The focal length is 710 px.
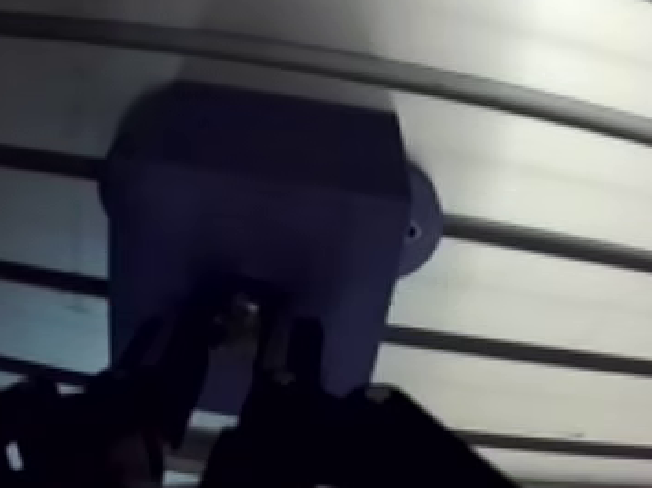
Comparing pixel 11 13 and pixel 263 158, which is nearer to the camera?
pixel 263 158

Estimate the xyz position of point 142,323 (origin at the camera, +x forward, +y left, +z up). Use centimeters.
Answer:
(16.5, 4.4, -1.9)

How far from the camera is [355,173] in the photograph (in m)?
0.176

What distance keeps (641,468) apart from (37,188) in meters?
0.300

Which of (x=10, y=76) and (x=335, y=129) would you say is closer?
(x=335, y=129)

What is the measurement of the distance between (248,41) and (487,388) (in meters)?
0.167

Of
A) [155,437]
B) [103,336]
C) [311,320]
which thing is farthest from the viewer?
[103,336]

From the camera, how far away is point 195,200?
0.166 m

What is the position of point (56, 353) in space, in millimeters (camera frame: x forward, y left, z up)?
(282, 115, -46)

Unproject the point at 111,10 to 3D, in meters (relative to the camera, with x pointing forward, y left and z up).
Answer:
(0.214, 0.071, 0.077)

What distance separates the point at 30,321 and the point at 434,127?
180 mm

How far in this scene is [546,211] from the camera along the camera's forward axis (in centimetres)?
24.4

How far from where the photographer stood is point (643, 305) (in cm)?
26.2

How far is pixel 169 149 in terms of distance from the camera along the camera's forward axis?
170mm

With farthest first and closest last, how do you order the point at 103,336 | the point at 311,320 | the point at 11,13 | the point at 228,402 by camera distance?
1. the point at 103,336
2. the point at 11,13
3. the point at 228,402
4. the point at 311,320

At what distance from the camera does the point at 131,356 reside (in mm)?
153

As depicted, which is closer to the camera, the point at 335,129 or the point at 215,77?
the point at 335,129

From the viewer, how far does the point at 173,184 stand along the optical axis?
16.4 centimetres

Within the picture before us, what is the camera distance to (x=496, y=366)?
27.8 centimetres

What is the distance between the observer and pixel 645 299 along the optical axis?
261 millimetres

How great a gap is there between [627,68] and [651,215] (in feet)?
0.192

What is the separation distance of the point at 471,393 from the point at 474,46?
144 millimetres

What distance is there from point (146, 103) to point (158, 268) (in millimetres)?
80
